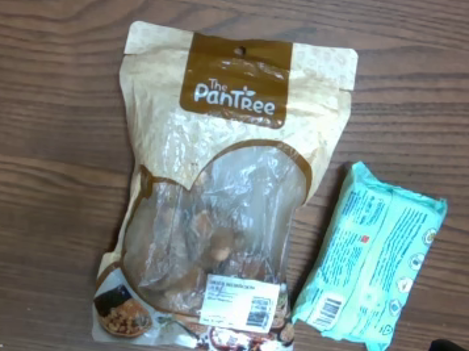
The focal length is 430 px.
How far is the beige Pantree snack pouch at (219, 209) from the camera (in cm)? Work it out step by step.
Physical size: about 21.6 cm
Edges: (202, 347), (241, 41)
Apparent size = sqrt((241 - 202)^2 + (347 - 41)^2) = 308 px
Depth = focal length * physical size / apparent size = 430 * 21.6 / 308 = 30.2 cm
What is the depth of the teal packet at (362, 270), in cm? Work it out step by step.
Physical size: about 11.8 cm
Edges: (334, 339), (399, 186)
Apparent size = sqrt((399 - 334)^2 + (339 - 186)^2) = 166 px
Depth = focal length * physical size / apparent size = 430 * 11.8 / 166 = 30.6 cm
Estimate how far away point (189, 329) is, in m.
0.300
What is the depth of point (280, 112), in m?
0.282
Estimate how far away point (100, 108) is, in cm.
30.6
